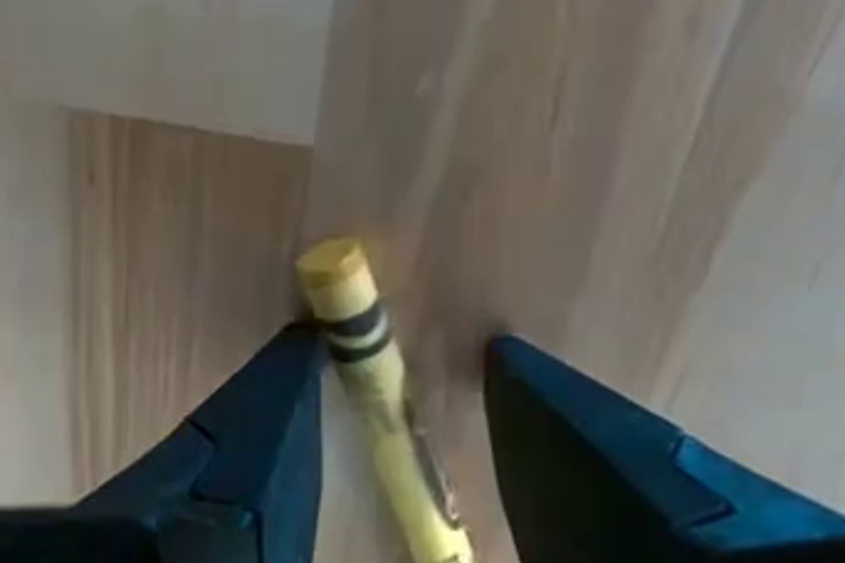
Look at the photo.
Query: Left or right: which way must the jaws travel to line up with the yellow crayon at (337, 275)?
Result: left
